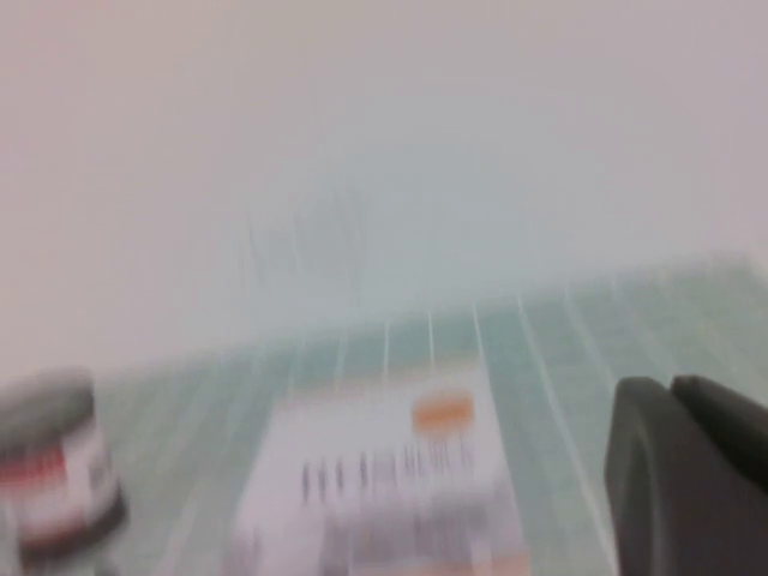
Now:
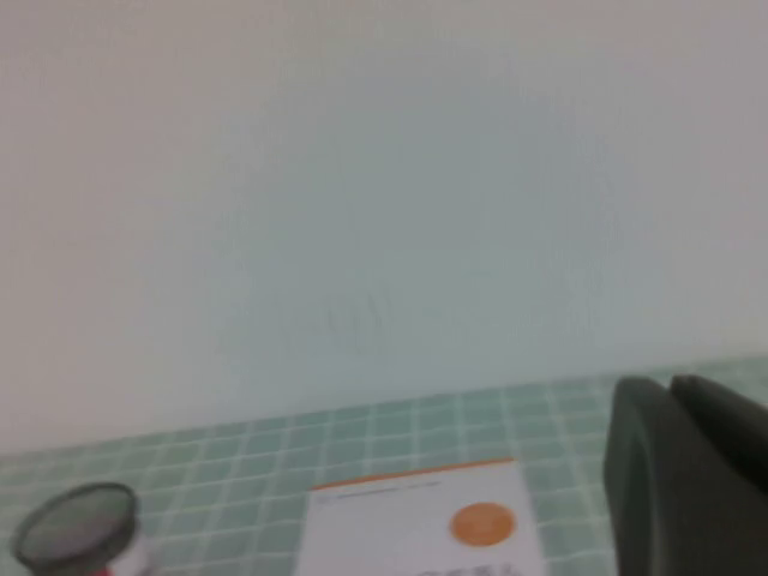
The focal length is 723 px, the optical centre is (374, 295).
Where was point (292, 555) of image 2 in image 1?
[256, 450]
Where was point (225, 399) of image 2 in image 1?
[195, 329]
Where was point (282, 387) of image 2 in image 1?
[253, 314]
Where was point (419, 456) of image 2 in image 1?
[388, 366]
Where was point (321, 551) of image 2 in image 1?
[283, 439]
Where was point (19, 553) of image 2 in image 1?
out of view
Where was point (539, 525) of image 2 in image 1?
[503, 406]
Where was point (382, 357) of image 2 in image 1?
[352, 278]
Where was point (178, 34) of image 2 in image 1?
out of view
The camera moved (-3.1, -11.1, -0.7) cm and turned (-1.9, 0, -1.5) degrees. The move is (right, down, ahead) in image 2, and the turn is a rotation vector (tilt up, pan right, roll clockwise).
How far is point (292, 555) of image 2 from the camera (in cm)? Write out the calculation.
Match in image 1: (256, 450)
Lens distortion: small
Without the rotation = (256, 450) rotated by (1.9, 0, 1.5) degrees = (253, 422)
Parallax in y = 422 - 555 = -133 px
Pixels from centre = 422 - 295 = 127 px
Depth = (focal length * move down - pixels from centre * move ahead) / parallax = (723 * (-11.1) - 127 * (-0.7)) / (-133) = (-8025.3 - (-88.9)) / (-133) = -7936.4 / (-133) = 59.7 cm
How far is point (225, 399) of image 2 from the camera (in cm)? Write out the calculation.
Match in image 1: (195, 329)
Lens distortion: small
Without the rotation = (195, 329) rotated by (1.9, 0, 1.5) degrees = (195, 300)
Parallax in y = 300 - 399 = -99 px
Pixels from centre = 300 - 295 = 5 px
Depth = (focal length * move down - pixels from centre * move ahead) / parallax = (723 * (-11.1) - 5 * (-0.7)) / (-99) = (-8025.3 - (-3.5)) / (-99) = -8021.8 / (-99) = 81.0 cm
